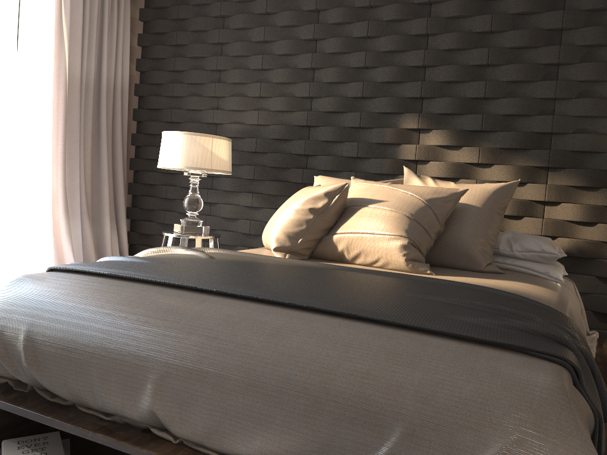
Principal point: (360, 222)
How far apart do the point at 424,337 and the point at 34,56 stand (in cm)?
340

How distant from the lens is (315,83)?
358 centimetres

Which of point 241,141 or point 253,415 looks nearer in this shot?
point 253,415

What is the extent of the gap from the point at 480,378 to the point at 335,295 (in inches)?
21.6

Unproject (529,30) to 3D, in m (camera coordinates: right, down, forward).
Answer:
(0.98, -1.12, 3.04)

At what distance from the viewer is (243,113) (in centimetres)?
384

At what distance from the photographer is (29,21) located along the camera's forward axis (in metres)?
3.34

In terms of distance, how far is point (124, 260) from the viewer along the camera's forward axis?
197 centimetres

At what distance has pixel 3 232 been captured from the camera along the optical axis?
11.0ft

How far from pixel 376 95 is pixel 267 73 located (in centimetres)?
89

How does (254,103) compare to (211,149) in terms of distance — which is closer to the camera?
(211,149)

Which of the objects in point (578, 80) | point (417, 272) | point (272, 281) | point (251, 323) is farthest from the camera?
point (578, 80)

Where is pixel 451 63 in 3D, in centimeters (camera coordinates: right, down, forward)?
(57, -99, 325)

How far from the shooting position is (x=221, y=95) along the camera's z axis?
3.88m

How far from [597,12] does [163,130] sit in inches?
124

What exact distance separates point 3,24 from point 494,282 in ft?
10.8

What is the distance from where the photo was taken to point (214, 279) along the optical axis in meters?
1.67

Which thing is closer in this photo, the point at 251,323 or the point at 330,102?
the point at 251,323

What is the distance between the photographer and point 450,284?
1.87 metres

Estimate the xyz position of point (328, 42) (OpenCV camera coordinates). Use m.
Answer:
(-0.22, -1.22, 3.56)

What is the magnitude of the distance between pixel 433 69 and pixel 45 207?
108 inches

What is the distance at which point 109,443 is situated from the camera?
4.32 ft

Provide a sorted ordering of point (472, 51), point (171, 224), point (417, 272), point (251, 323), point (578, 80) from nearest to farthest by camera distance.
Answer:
point (251, 323) < point (417, 272) < point (578, 80) < point (472, 51) < point (171, 224)
